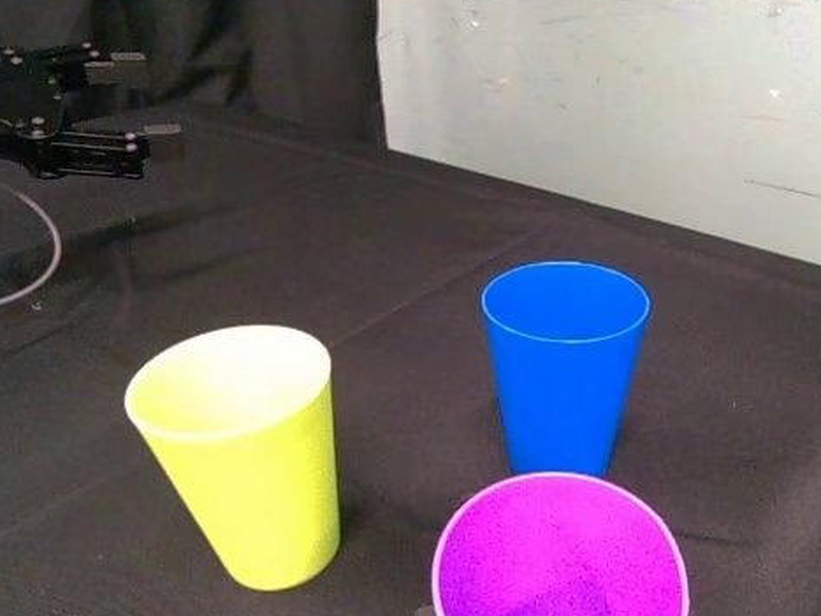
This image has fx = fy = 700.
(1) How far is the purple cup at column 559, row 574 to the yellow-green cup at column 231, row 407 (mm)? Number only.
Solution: 142
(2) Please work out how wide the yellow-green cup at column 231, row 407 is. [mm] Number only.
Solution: 52
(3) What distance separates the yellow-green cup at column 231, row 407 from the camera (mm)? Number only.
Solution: 252
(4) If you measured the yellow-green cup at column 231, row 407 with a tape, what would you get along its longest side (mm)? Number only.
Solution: 92
